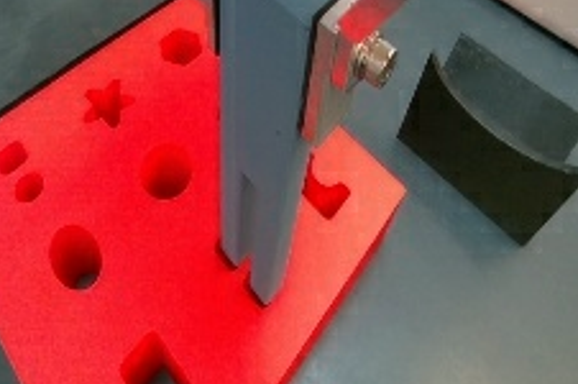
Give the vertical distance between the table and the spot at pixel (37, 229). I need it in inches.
1.9 in
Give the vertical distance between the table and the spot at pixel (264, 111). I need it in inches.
6.3 in
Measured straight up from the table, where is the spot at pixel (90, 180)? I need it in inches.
1.9 in
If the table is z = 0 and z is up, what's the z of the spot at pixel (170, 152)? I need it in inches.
1.7 in
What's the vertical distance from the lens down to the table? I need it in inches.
10.5 in
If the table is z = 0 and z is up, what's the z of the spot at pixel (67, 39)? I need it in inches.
0.7 in
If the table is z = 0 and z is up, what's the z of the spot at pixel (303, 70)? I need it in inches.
7.3 in
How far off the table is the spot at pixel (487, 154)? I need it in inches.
1.6 in
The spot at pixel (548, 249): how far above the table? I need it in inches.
0.0 in
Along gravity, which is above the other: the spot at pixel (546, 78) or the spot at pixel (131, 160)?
the spot at pixel (131, 160)
